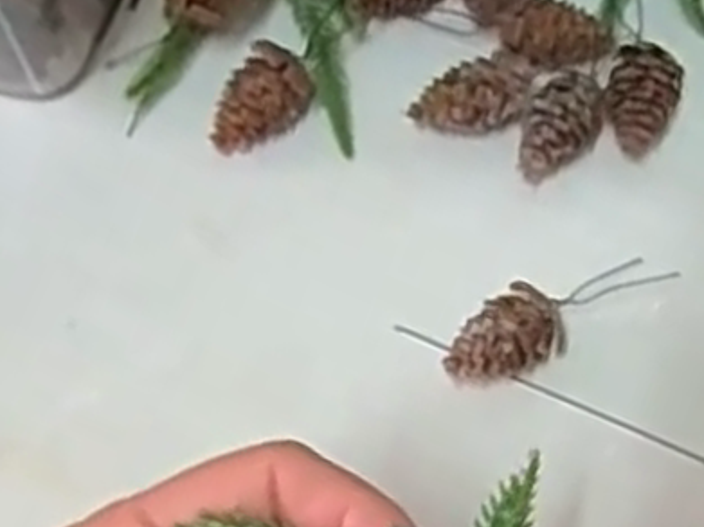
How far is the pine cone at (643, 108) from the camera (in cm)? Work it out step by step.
Edge pixels: (657, 45), (623, 153)
Physical size ≈ 3.6 cm
Size in the image = √((657 - 623)² + (153 - 45)²) = 113 px
Focal length ≈ 1310 px
Distance from the camera = focal length × physical size / size in the image = 1310 × 3.6 / 113 = 41.7 cm
